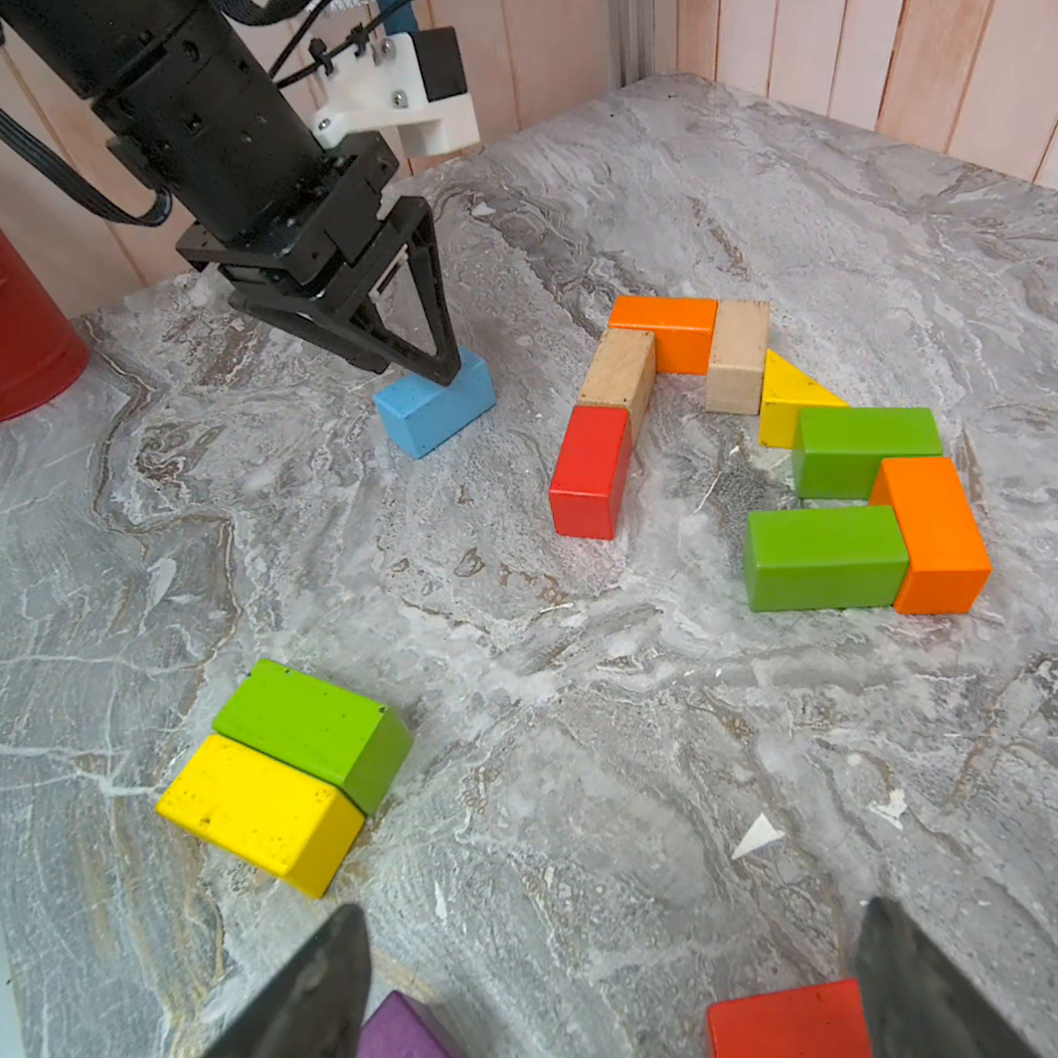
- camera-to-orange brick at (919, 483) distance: 11.2 inches.
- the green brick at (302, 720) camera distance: 9.5 inches.
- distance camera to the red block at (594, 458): 12.3 inches.
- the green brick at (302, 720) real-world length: 2.6 inches.
